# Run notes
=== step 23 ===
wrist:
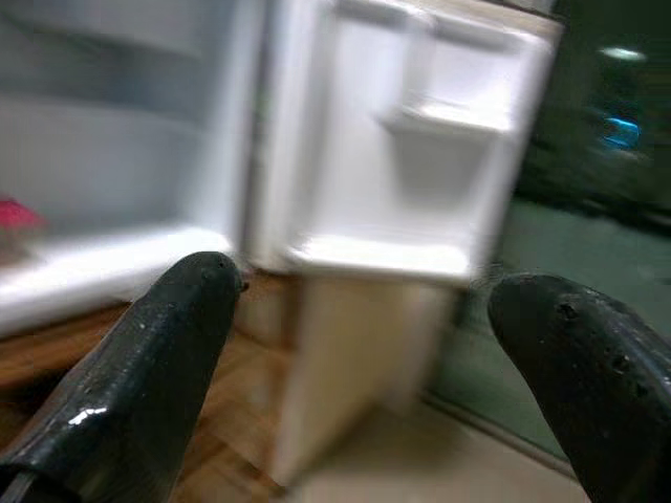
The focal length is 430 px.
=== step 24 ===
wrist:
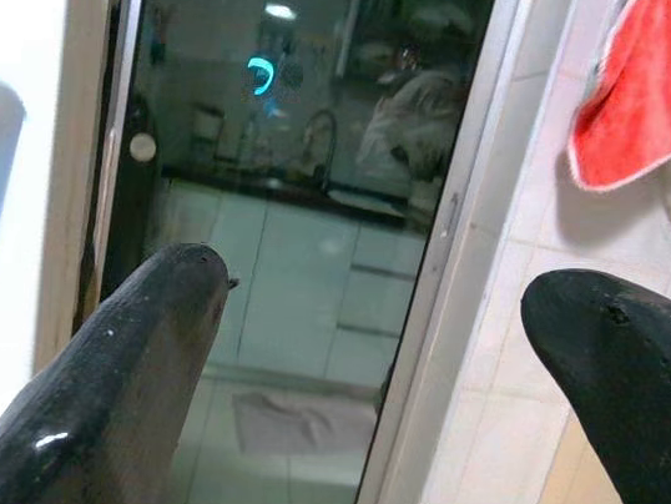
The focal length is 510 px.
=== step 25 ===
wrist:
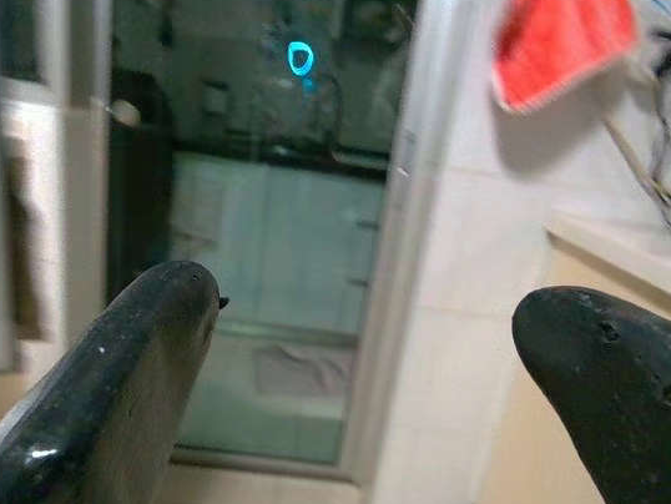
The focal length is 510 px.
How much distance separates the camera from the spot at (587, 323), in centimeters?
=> 8.0 centimetres
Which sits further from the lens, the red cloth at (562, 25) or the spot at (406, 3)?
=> the spot at (406, 3)
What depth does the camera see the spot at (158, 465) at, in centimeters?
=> 7.6 centimetres
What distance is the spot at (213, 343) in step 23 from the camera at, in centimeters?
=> 7.9 centimetres
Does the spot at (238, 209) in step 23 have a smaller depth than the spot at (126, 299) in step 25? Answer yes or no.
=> no
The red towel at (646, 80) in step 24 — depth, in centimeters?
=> 68.5 centimetres
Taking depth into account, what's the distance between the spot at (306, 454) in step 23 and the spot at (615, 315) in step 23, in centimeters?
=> 96.4 centimetres
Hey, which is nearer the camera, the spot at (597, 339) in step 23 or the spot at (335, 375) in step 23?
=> the spot at (597, 339) in step 23
